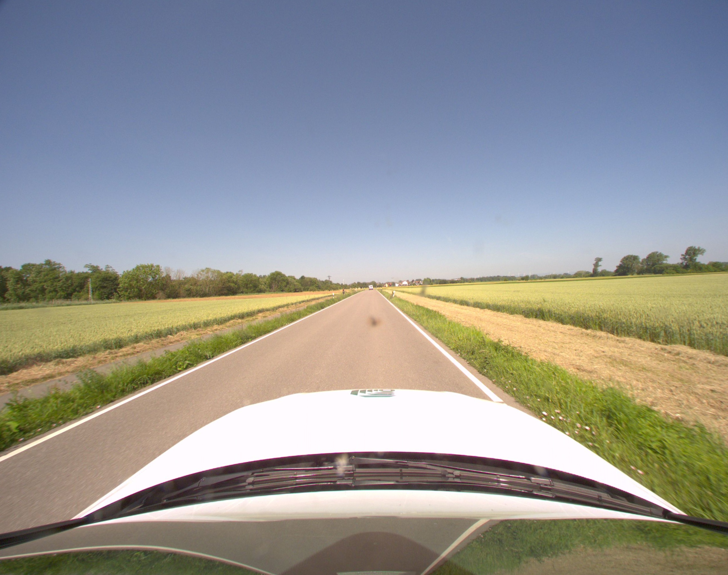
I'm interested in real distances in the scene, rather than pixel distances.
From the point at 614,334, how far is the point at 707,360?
3350 millimetres

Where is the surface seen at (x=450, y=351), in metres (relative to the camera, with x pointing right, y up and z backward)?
(1.89, -1.50, -6.30)

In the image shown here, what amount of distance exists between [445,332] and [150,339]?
39.3 ft

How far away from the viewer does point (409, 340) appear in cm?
775

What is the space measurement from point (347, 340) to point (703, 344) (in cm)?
941

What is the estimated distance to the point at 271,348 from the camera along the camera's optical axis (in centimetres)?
753

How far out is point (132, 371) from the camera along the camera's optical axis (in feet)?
16.5

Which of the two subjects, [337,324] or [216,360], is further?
[337,324]

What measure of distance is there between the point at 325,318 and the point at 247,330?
17.0ft

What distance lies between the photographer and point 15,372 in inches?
281

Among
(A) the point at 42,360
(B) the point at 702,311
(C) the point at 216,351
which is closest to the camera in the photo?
(C) the point at 216,351

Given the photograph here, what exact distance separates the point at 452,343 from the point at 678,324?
731cm

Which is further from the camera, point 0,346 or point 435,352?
point 0,346

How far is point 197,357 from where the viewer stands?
653cm

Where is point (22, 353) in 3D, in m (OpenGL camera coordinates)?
(-9.45, -1.83, -7.43)

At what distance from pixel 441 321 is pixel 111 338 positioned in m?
11.9

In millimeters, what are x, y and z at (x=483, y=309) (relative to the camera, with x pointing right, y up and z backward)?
(7969, -1638, -18989)

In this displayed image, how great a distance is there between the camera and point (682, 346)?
734 cm

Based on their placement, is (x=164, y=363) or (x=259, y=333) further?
(x=259, y=333)

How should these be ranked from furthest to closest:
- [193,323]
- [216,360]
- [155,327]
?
1. [193,323]
2. [155,327]
3. [216,360]

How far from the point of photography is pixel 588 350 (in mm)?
7646

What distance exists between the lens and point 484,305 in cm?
1990

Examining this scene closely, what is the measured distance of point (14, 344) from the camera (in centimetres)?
959
